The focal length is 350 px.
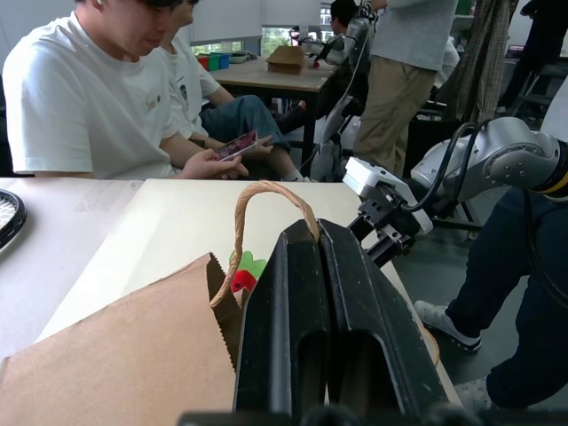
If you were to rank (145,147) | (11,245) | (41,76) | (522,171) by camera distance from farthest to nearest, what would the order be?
(145,147) > (41,76) > (11,245) > (522,171)

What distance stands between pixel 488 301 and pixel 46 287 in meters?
1.184

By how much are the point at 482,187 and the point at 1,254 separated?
0.567m

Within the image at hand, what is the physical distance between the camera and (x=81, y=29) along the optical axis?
2.162 feet

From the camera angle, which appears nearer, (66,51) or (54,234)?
(54,234)

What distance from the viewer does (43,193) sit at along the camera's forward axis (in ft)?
1.904

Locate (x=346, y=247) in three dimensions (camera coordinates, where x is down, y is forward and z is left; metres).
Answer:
(0.007, 0.078, -0.014)

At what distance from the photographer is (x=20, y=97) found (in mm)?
606

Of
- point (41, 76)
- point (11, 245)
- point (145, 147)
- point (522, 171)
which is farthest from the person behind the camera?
point (145, 147)

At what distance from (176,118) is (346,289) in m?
0.974

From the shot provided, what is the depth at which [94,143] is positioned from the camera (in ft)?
2.386

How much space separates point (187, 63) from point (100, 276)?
81.8cm

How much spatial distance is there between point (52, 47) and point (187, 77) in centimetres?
43.1

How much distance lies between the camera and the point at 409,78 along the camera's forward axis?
1.355m

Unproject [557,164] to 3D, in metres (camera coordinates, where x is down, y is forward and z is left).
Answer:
(-0.048, 0.328, -0.261)

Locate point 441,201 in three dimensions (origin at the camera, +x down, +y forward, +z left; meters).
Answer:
(-0.015, 0.365, -0.165)

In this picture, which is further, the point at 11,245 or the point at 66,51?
the point at 66,51

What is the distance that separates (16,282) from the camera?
0.394 m

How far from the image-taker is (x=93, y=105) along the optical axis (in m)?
0.698

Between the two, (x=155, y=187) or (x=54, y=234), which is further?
(x=155, y=187)

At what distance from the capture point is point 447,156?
336mm

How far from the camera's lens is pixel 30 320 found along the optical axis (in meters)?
0.347

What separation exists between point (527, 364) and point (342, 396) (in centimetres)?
101.1
